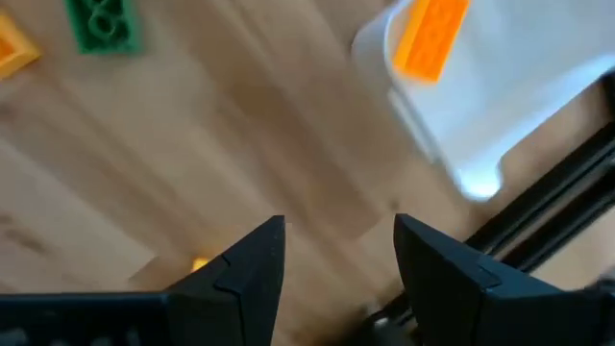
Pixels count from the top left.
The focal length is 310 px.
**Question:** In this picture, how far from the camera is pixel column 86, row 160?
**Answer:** 8.7 inches

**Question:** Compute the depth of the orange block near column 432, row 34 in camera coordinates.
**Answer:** 8.8 inches

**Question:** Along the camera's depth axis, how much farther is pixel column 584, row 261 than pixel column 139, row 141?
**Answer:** 5.8 inches

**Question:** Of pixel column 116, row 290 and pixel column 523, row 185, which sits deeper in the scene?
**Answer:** pixel column 523, row 185

